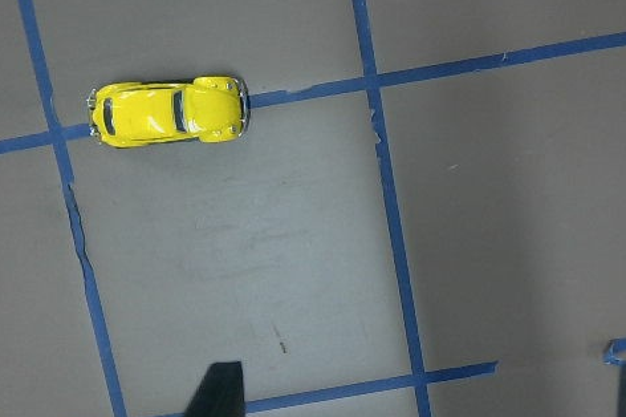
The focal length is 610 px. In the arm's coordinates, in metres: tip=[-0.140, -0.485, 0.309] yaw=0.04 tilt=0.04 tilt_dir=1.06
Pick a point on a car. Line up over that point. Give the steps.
Car: pixel (131, 114)
Spot straight below the gripper: (388, 199)
Error right in the image ≈ -0.179 m
Error up in the image ≈ 0.070 m
Image right, in the arm's axes = (cos(yaw), sin(yaw)) = (cos(0.04), sin(0.04)) = (0.999, 0.040)
Image up, in the arm's axes = (-sin(yaw), cos(yaw)) = (-0.040, 0.999)
Move = error right * image right + error up * image up = -0.179 * (0.999, 0.040) + 0.070 * (-0.040, 0.999) = (-0.182, 0.063) m
Target = tip + move = (-0.140, -0.485) + (-0.182, 0.063) = (-0.322, -0.422) m
Distance to move = sqrt((-0.182)^2 + 0.063^2) = 0.193 m
Lined up to begin with (within 0.02 m)? 0.193 >= 0.02, so no
